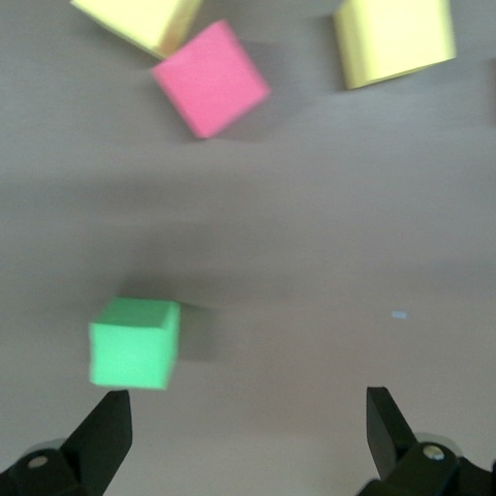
- If the green block at pixel column 133, row 336 were mistakenly moved to exactly where the pinkish-red block at pixel column 212, row 82 is, would it shift to the right or left?
- Right.
- Would pushing the pinkish-red block at pixel column 212, row 82 to the left, as seen from the camera, move it toward the yellow block at pixel column 389, row 38?
- No.
- Split the photo with one vertical cut so the yellow block at pixel column 389, row 38 and the green block at pixel column 133, row 336 land in different parts: is the green block at pixel column 133, row 336 in the left or right part?
- Left.
